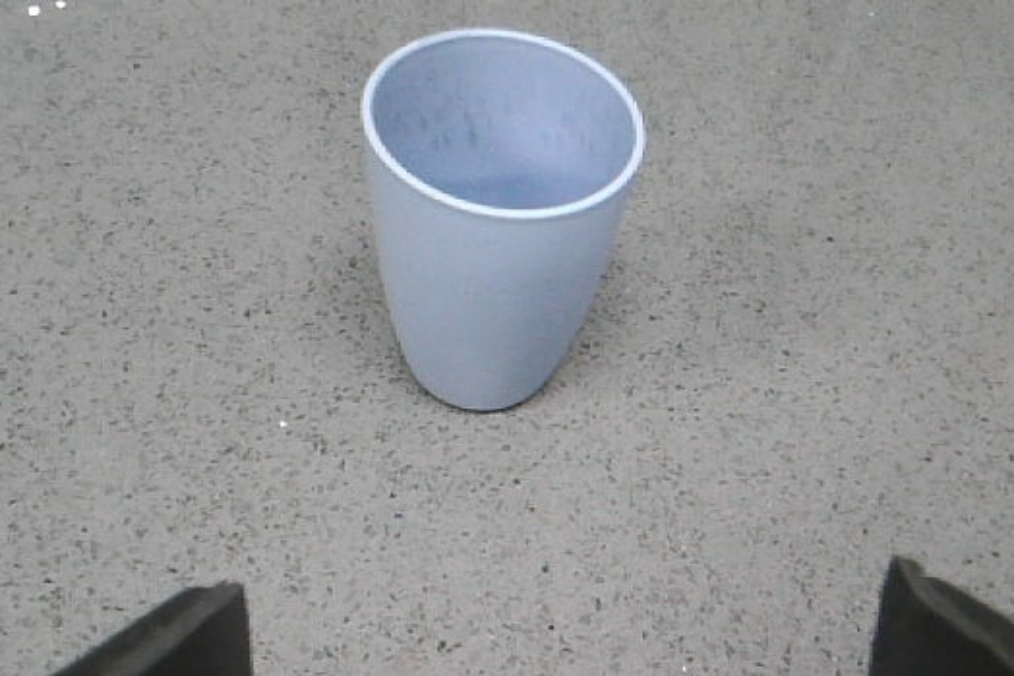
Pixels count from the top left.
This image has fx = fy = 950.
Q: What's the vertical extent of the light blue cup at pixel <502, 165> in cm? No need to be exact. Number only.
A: 11
